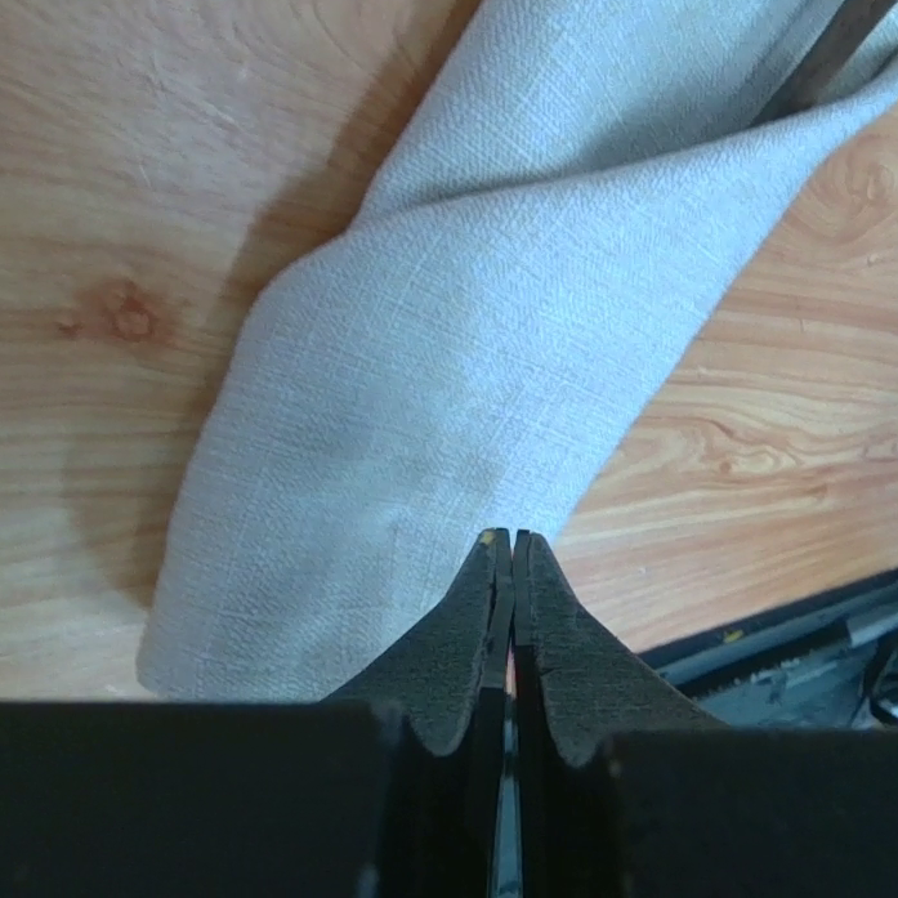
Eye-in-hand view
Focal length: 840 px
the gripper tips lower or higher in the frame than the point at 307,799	Higher
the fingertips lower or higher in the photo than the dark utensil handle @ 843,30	Lower
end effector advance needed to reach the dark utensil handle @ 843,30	92 millimeters
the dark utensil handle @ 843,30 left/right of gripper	Right
